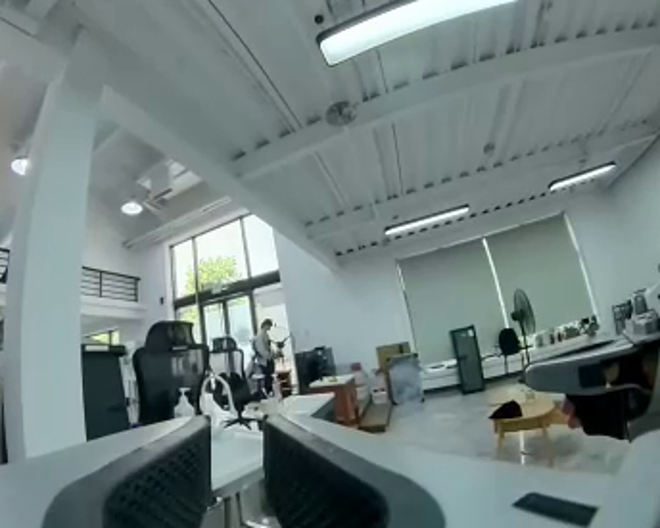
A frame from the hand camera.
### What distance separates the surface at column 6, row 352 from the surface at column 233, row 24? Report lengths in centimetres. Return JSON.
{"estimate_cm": 196}

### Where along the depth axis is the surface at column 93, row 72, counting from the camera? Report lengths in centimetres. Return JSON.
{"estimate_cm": 100}

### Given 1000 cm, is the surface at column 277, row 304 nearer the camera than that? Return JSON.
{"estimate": true}

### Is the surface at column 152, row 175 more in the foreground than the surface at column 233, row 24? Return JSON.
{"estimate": false}

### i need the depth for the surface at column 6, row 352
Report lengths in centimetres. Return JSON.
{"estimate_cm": 55}

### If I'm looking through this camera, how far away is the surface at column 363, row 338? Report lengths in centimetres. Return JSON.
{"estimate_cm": 587}

